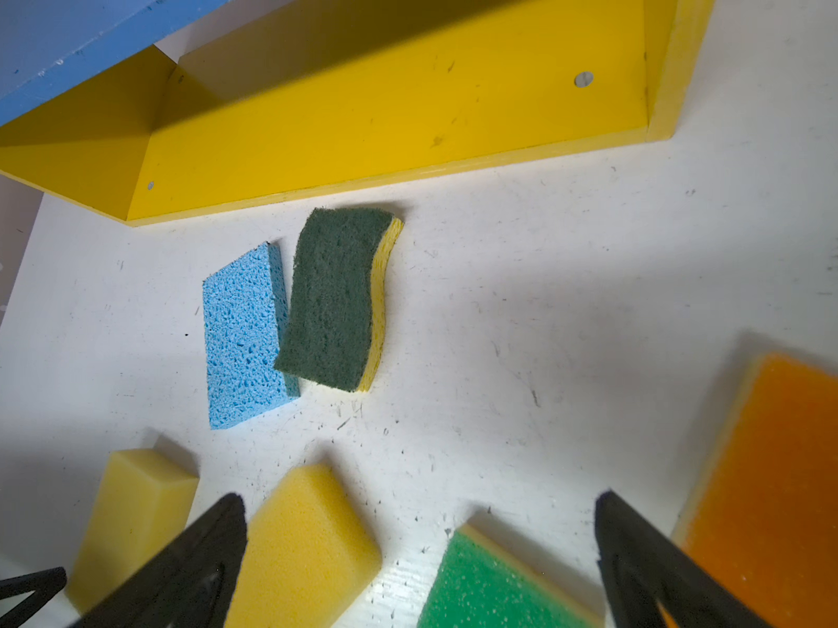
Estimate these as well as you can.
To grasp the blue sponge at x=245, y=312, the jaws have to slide left.
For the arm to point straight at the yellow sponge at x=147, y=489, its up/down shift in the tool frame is 13.3 centimetres down.
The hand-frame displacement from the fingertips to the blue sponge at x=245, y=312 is 13.6 centimetres left, 3.4 centimetres down and 17.8 centimetres forward.
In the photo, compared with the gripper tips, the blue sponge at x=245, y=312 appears higher.
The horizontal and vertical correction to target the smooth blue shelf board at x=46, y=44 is 21.0 centimetres left and 12.4 centimetres up.
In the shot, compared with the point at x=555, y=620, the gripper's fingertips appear higher.
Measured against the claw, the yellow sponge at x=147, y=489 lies left.
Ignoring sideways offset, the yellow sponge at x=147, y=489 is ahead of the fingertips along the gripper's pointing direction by 11.0 centimetres.
